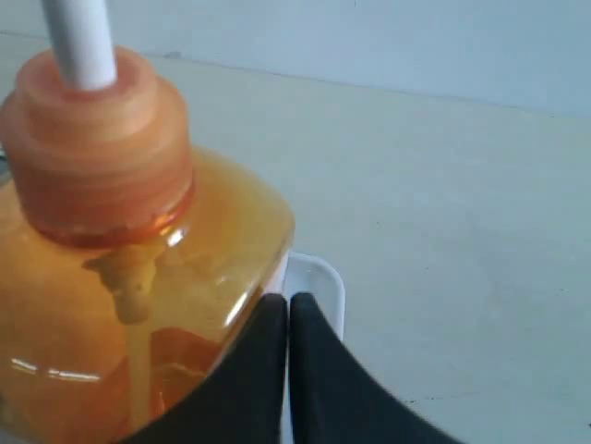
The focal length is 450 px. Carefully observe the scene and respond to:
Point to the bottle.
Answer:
(102, 314)

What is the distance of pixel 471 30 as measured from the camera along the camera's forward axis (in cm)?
50.9

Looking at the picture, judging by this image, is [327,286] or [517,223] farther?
[517,223]

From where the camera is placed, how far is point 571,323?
362mm

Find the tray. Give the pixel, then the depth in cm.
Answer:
(322, 277), 35.4 cm

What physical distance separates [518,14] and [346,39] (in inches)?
7.23

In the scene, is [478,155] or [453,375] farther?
[478,155]

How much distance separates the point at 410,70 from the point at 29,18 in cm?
44.7

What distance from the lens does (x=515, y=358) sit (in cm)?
33.4

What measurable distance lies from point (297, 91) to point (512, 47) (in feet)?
0.82

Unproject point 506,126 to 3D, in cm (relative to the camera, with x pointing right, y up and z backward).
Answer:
(25.8, 9.4, -55.8)

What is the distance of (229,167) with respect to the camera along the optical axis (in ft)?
1.40

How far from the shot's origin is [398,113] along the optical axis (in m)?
0.55

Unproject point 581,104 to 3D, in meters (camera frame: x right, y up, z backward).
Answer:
(0.354, 0.123, -0.567)

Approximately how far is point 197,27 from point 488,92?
359 millimetres

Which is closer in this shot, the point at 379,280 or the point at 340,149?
the point at 379,280

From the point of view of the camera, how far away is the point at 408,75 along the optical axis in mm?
553

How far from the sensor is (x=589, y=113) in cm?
57.6

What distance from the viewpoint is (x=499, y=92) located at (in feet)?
1.85
